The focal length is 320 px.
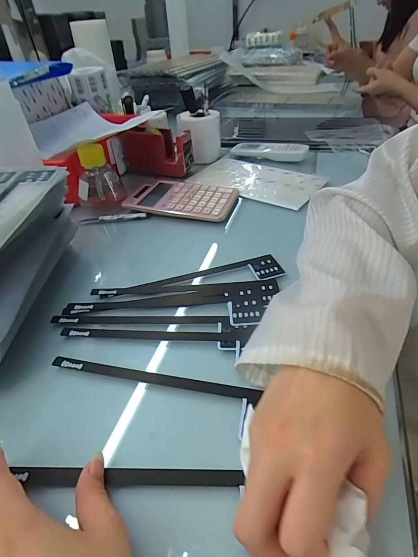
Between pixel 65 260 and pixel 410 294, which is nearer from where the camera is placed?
pixel 410 294

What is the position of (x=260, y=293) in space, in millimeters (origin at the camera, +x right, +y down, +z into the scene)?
(59, 17, 371)

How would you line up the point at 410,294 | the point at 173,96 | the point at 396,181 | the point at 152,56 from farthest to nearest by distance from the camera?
the point at 152,56, the point at 173,96, the point at 396,181, the point at 410,294

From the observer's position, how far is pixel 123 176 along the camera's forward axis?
680 mm

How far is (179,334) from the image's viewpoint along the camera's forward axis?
0.333 metres

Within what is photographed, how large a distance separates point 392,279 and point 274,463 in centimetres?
16.3

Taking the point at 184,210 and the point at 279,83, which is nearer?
the point at 184,210

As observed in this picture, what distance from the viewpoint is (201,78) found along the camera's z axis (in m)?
1.001

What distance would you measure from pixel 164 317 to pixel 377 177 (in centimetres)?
25.5

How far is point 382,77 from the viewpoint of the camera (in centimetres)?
86.5

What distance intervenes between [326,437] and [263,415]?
0.042 m

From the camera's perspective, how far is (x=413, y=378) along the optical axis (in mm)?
313

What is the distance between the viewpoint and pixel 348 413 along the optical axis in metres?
0.183

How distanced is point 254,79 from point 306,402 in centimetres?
147.8

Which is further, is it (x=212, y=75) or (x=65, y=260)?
(x=212, y=75)

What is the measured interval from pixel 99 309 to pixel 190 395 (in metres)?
0.150

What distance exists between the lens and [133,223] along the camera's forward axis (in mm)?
527

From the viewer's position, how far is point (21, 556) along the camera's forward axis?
6.07 inches

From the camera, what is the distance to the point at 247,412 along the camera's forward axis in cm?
26.3

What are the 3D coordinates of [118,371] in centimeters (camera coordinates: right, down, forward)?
(-8.4, 8.7, 30.3)

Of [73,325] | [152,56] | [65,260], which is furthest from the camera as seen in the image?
[152,56]

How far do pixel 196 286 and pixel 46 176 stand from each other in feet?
0.752

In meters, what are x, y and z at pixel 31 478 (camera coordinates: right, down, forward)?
(-0.131, 0.148, 0.239)
